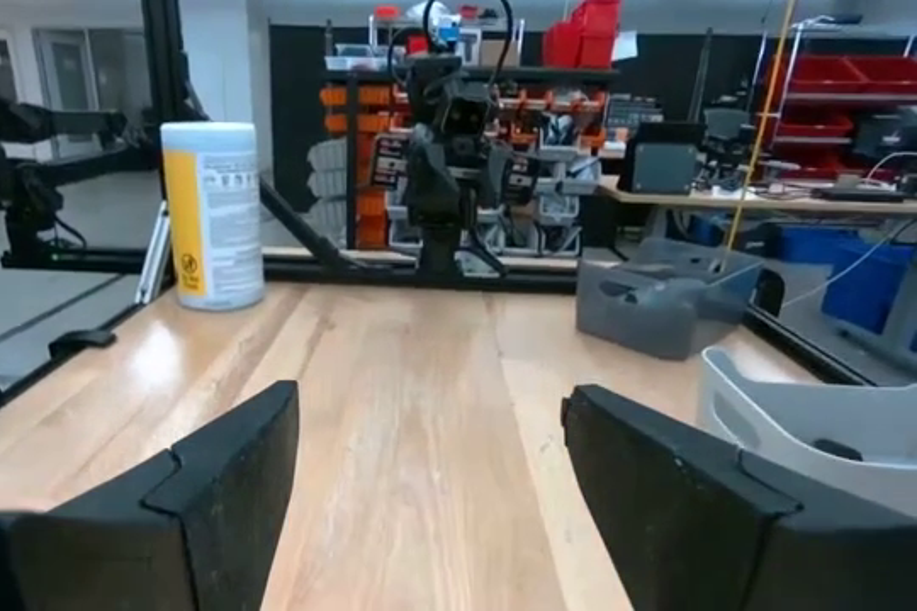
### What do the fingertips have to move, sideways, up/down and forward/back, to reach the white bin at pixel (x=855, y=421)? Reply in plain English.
Travel 13.0 inches right, 6.2 inches down and 9.4 inches forward.

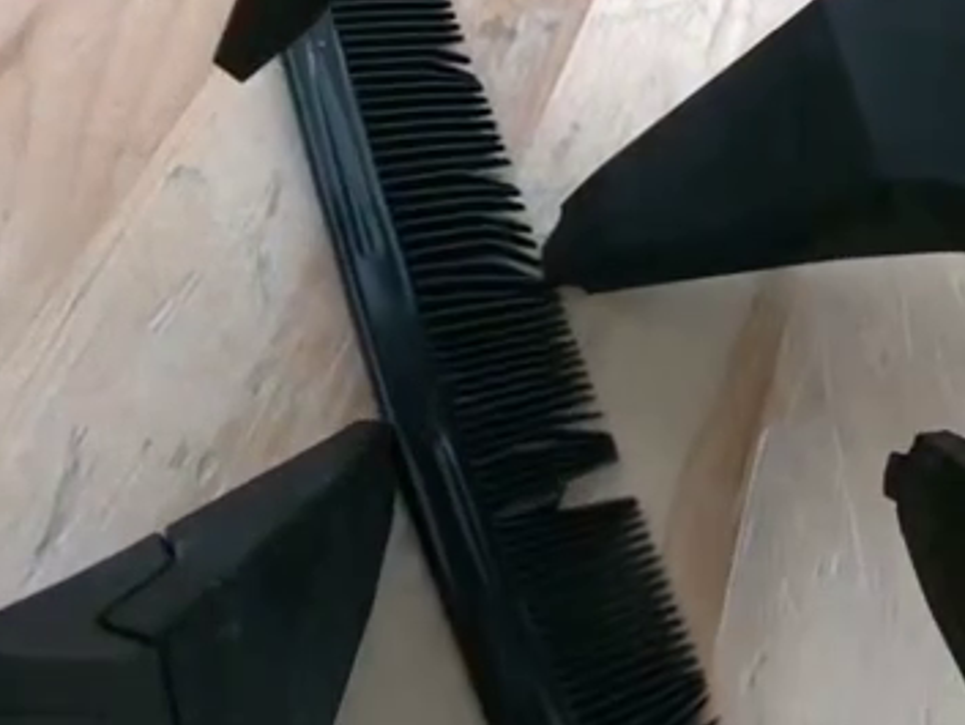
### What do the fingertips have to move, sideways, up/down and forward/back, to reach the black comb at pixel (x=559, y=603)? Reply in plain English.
Travel 0.4 inches left, 0.5 inches down and 0.4 inches back.

